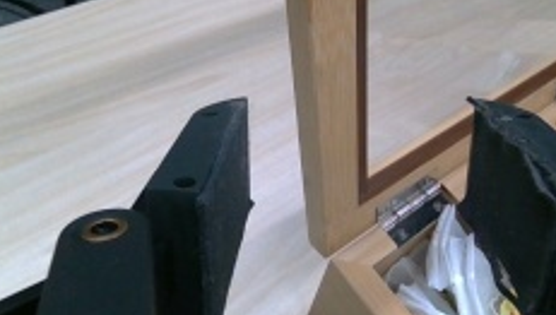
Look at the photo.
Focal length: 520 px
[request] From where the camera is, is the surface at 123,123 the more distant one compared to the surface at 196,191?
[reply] yes
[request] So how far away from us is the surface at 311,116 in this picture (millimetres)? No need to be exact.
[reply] Its depth is about 174 mm.
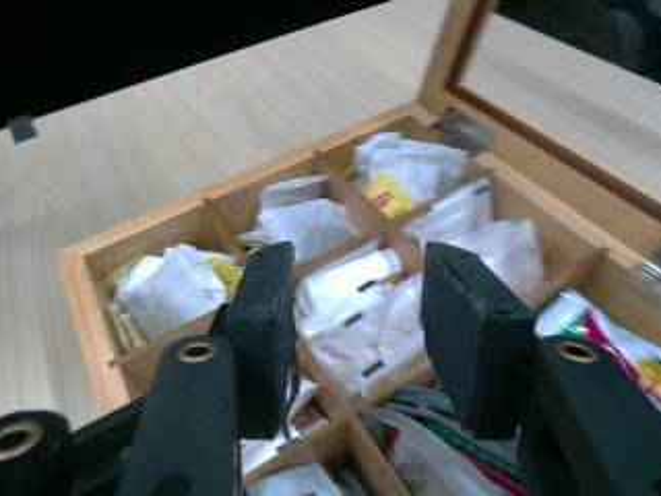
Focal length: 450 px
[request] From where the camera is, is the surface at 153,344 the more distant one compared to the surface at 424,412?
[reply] yes
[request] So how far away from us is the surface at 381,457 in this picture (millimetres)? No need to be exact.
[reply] Its depth is about 152 mm.
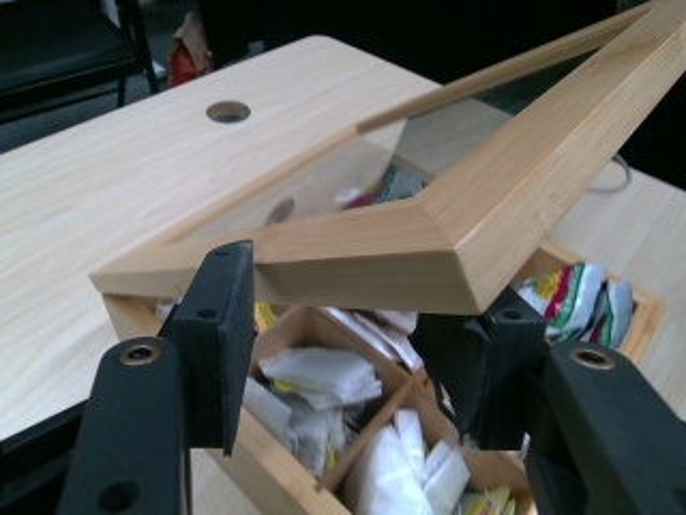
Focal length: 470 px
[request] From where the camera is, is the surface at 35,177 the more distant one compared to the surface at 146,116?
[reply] no
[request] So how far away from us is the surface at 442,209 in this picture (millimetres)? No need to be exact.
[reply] Its depth is about 92 mm.
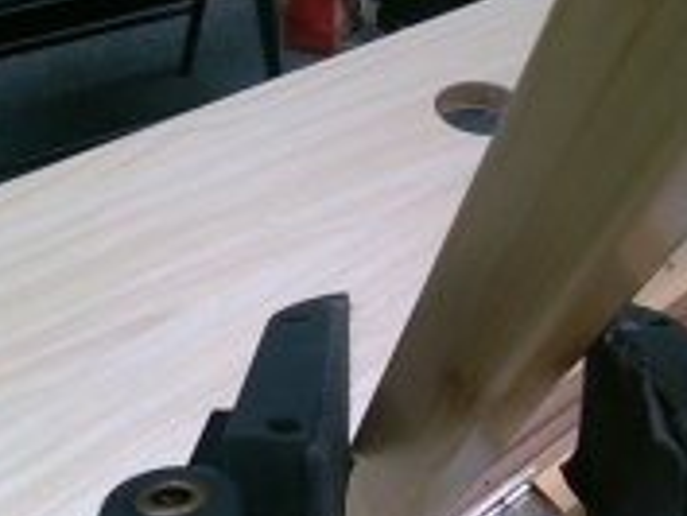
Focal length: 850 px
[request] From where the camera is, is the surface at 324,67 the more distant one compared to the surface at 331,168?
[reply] yes
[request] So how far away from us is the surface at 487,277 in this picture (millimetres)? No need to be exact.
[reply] Its depth is about 77 mm.
